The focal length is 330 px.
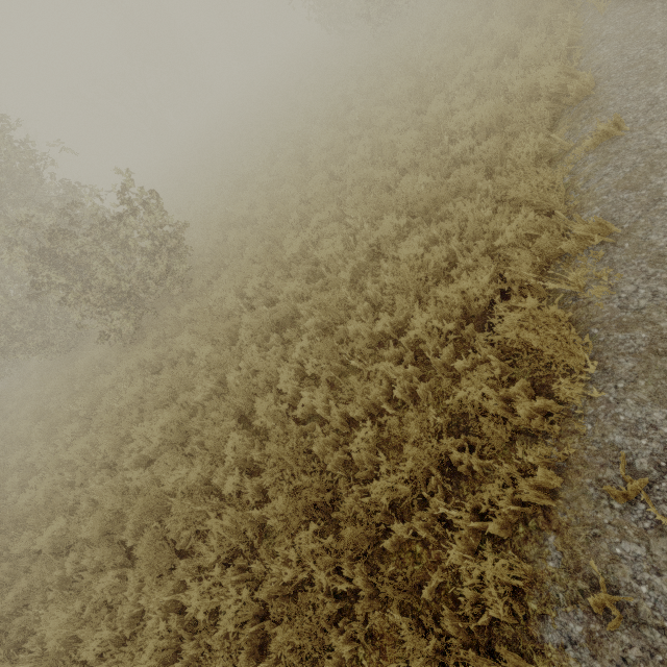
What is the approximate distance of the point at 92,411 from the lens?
897 cm

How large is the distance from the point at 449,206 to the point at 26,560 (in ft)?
33.3

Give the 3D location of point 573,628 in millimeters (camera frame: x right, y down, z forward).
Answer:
(1667, 2050, 2314)

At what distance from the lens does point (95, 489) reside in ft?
20.5

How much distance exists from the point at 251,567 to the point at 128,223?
8250 mm

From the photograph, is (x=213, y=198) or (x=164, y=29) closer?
(x=213, y=198)

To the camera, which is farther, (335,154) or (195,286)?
(335,154)

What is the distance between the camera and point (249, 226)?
1062cm

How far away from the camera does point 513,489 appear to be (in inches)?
128

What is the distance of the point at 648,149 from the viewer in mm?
4145

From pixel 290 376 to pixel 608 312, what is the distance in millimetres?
4154

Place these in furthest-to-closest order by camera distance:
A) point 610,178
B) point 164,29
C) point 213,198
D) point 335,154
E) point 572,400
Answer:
point 164,29 > point 213,198 > point 335,154 > point 610,178 > point 572,400

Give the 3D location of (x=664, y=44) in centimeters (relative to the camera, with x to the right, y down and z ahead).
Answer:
(510, -446, 514)

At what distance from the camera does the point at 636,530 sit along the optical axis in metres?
2.34

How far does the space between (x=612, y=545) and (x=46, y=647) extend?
23.7ft

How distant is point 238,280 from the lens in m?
8.45

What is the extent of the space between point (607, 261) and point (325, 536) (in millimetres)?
4271

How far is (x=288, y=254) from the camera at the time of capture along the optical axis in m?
7.57

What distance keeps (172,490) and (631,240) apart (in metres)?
6.88

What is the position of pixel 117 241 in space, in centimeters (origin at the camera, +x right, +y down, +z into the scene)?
(-592, -253, 913)

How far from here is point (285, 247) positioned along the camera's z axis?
814 cm

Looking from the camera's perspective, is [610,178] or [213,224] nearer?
[610,178]

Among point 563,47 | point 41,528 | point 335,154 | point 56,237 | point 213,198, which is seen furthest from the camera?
point 213,198
